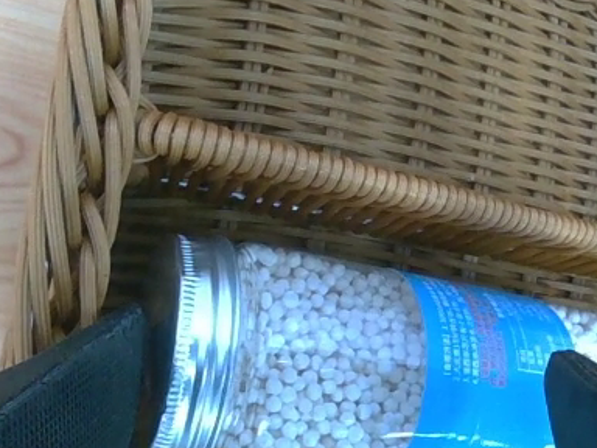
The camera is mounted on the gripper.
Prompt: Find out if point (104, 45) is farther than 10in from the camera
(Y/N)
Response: N

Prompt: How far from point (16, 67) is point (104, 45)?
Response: It comes to 64mm.

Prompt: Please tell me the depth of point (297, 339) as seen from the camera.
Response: That's 149mm.

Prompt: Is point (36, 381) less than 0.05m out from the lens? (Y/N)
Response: N

